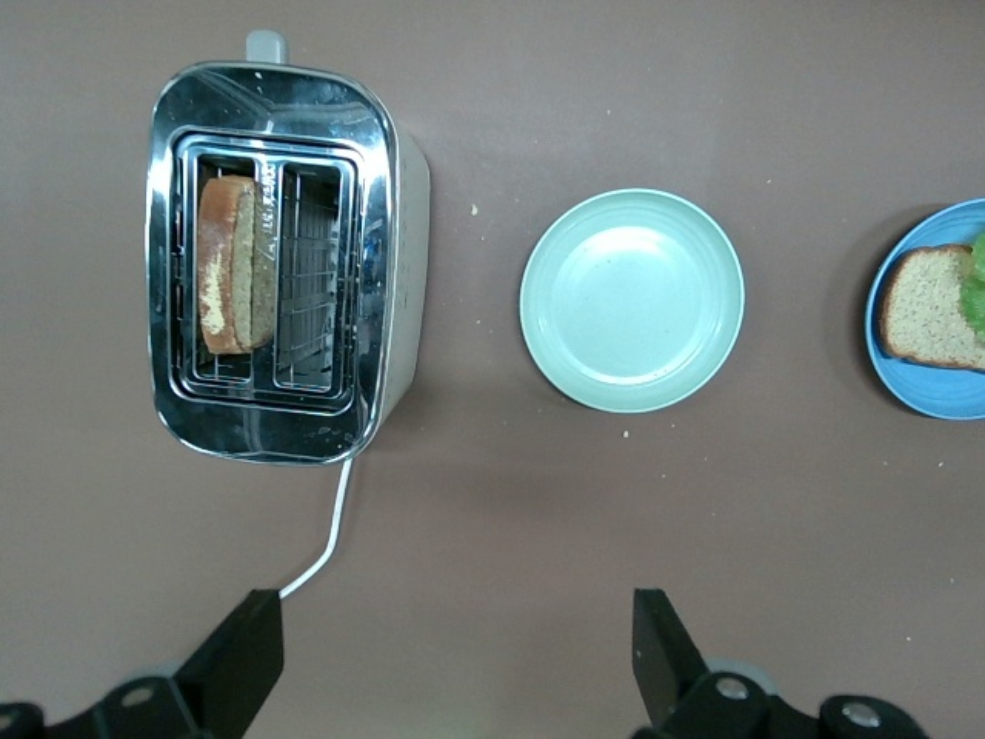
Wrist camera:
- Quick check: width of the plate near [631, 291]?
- Roughly 0.199 meters
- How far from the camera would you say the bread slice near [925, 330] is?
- Roughly 0.534 meters
